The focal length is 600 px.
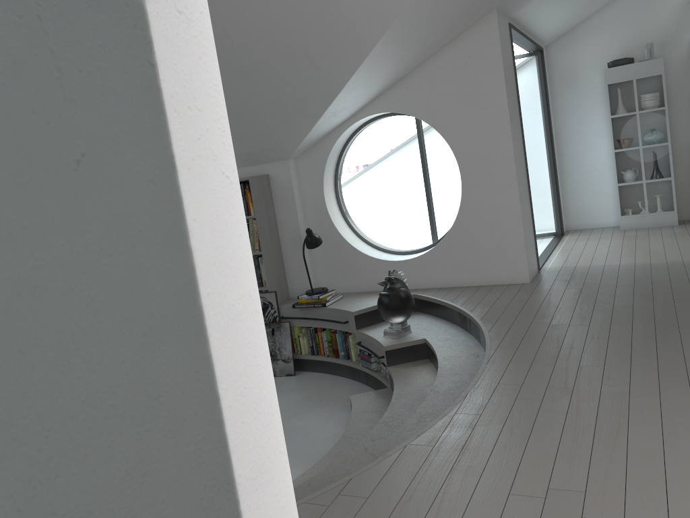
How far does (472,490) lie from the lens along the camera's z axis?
229cm

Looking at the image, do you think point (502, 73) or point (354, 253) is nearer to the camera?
point (502, 73)

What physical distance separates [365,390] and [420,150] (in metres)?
18.9

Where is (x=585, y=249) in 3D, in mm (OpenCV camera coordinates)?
(2673, 91, 6646)

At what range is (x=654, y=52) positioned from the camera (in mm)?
7321

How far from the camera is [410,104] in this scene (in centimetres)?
567

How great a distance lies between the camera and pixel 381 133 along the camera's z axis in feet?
123

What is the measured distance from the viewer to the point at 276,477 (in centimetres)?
112

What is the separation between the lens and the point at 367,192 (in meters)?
26.6

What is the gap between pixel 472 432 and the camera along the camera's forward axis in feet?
9.10

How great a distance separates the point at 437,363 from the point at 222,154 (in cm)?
368

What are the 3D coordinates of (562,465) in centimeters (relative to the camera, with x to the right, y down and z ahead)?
(86, 89, 237)

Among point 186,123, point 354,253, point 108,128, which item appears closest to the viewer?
point 108,128

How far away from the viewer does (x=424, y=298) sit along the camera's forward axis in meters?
5.62

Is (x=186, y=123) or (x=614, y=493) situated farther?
(x=614, y=493)

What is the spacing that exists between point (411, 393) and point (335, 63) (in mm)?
2585

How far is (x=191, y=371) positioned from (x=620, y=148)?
97.5 feet

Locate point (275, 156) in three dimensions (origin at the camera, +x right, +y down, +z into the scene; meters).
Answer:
(-0.72, -0.87, 6.19)

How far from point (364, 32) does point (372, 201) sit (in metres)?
22.2

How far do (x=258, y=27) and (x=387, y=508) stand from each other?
3.49 metres

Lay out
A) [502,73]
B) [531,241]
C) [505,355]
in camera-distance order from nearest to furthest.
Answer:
[505,355]
[502,73]
[531,241]

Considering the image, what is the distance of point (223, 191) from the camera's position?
3.46ft

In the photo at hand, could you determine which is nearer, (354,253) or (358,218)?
(354,253)
